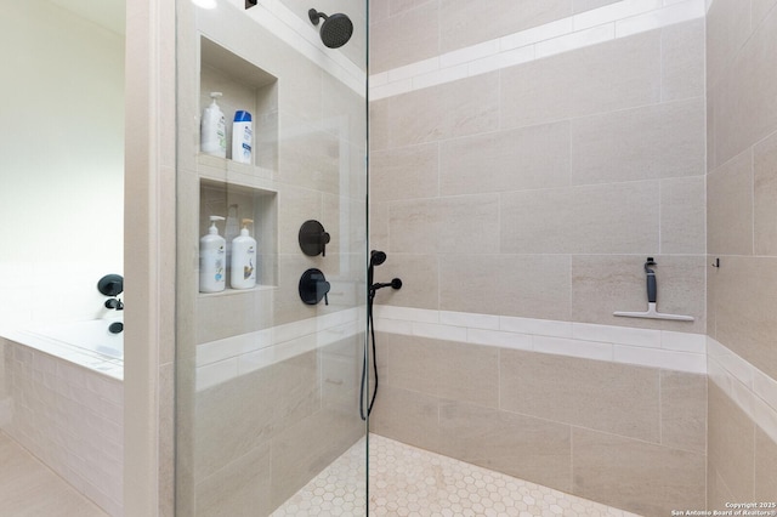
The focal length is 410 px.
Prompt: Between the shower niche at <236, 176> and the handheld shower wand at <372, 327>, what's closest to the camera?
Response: the shower niche

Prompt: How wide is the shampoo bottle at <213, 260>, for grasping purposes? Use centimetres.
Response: 7.1 cm

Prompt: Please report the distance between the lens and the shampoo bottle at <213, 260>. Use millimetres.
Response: 1184 mm

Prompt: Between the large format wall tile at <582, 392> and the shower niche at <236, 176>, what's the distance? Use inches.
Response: 59.2 in

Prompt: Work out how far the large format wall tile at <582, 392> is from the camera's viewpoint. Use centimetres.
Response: 161.6 cm

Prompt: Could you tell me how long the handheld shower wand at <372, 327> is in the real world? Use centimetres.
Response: 79.9 cm

